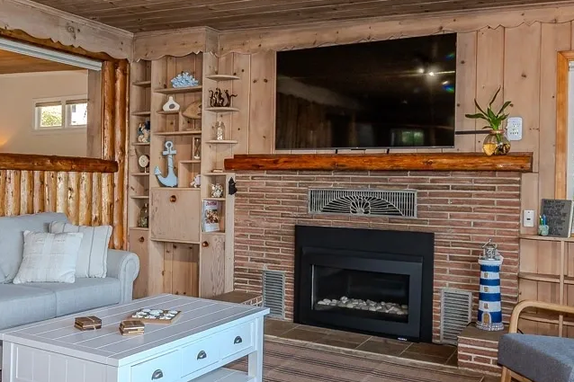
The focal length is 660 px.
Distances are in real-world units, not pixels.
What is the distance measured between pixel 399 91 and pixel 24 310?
3.16 m

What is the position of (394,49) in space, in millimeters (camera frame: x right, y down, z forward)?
(816, -1106, 5224)

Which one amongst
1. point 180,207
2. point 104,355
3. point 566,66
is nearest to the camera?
point 104,355

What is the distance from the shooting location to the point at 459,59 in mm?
5093

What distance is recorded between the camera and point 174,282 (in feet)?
20.0

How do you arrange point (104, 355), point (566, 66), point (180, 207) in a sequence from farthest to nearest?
point (180, 207), point (566, 66), point (104, 355)

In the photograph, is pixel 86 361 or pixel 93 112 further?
pixel 93 112

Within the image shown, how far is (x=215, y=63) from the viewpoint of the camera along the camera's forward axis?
576cm

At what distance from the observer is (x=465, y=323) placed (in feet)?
16.4

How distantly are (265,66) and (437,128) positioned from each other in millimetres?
1601

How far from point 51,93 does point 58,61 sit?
2.98m

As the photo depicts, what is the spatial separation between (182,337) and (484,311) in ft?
8.26

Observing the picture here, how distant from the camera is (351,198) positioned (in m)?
5.34

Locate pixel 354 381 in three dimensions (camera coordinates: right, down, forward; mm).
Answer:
(378, 1124, 3996)

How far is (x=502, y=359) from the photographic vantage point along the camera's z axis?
11.8 feet

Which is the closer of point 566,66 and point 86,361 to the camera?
point 86,361

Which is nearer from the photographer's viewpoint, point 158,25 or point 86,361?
point 86,361

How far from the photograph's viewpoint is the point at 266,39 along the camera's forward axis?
5711 millimetres

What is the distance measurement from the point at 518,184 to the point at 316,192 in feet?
4.97

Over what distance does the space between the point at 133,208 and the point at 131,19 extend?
1.71 metres

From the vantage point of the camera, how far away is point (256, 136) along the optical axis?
5775mm

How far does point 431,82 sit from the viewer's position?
5.10m

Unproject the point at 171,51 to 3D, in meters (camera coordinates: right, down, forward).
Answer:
(-1.05, -1.25, 5.78)
